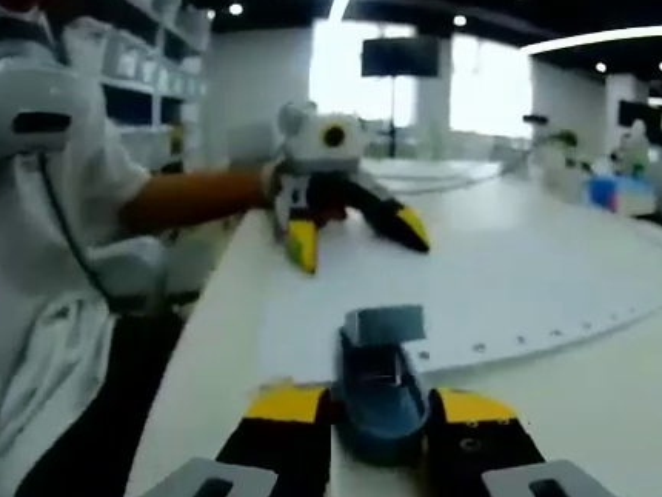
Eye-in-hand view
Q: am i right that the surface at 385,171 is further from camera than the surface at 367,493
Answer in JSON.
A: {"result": true}
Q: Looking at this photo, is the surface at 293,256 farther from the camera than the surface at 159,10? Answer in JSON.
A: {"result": false}
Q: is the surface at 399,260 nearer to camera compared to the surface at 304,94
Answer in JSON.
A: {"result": true}
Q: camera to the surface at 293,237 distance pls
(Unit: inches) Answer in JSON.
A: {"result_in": 10.2}
